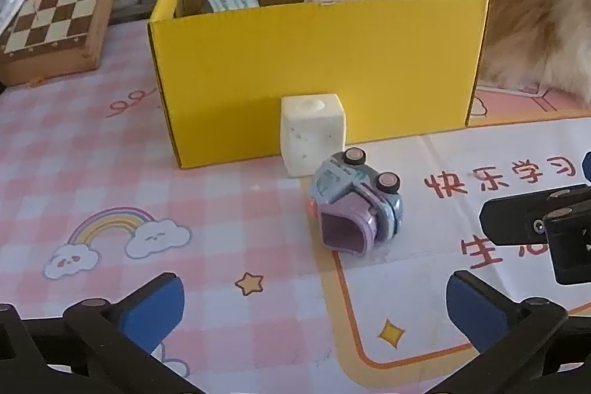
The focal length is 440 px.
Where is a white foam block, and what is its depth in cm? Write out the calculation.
Location: (310, 120)
Endpoints: (280, 137), (344, 133)
Apparent size = √((344 - 280)² + (137 - 133)²) = 64 px
Actual size ≈ 4.3 cm
Depth = focal length · actual size / apparent size = 440 · 4.3 / 64 = 29.6 cm
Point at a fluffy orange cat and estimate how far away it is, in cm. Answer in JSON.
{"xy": [589, 22], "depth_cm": 36.7}
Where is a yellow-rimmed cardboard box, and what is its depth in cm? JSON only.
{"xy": [397, 56], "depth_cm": 29.8}
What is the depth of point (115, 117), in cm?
38.2
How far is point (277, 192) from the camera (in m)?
0.301
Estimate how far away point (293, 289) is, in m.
0.239
